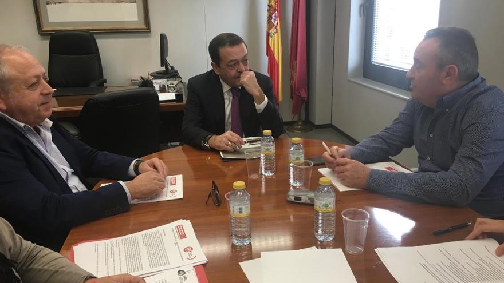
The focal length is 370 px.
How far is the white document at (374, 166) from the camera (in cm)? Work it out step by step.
Edge pixels: (330, 180), (412, 171)
True size across the line of sight ≈ 34.7 cm
Size in the image = sqrt((412 - 330)^2 + (180 - 171)^2) = 82 px
Depth = focal length * true size / size in the image = 370 * 34.7 / 82 = 156.6 cm
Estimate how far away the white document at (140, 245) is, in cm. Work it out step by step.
Edge pixels: (74, 263), (196, 236)
True size across the line of sight ≈ 34.8 cm
Size in the image = sqrt((196 - 74)^2 + (263 - 236)^2) = 125 px
Depth = focal length * true size / size in the image = 370 * 34.8 / 125 = 103.0 cm
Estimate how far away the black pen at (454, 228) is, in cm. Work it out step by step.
Edge pixels: (433, 234), (471, 223)
True size across the line of sight ≈ 11.8 cm
Size in the image = sqrt((471 - 433)^2 + (234 - 223)^2) = 40 px
Depth = focal length * true size / size in the image = 370 * 11.8 / 40 = 109.2 cm
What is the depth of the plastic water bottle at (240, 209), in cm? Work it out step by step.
Edge pixels: (236, 181), (243, 246)
True size across the line of sight ≈ 18.8 cm
Size in the image = sqrt((243 - 236)^2 + (246 - 181)^2) = 65 px
Depth = focal length * true size / size in the image = 370 * 18.8 / 65 = 107.0 cm
